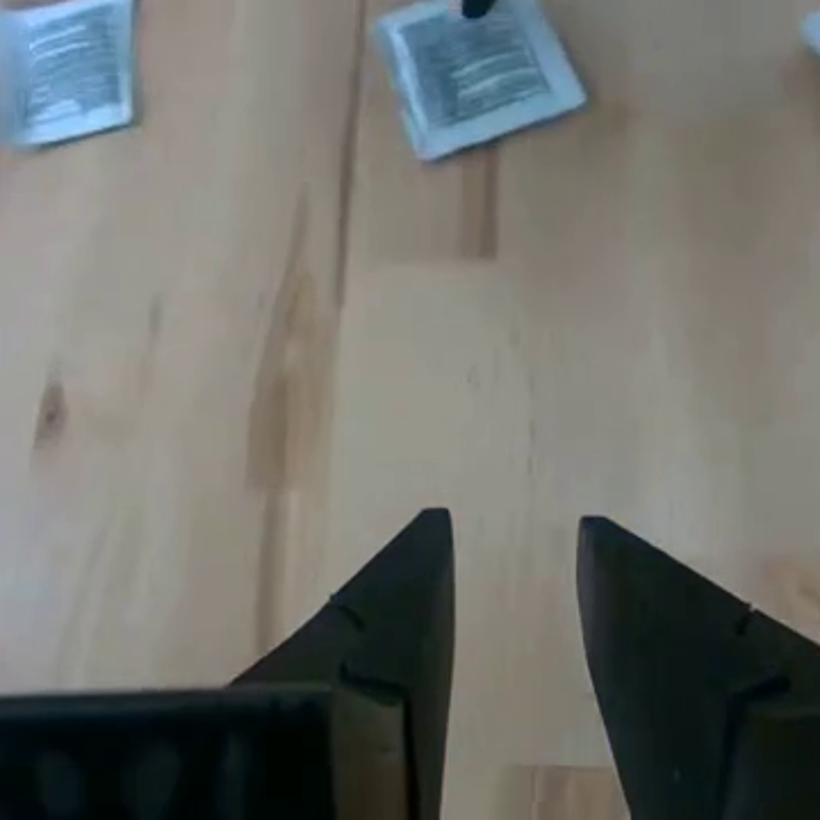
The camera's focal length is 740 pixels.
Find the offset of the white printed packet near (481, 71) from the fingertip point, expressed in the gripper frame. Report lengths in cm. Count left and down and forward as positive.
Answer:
[+0.3, -7.7, +14.3]
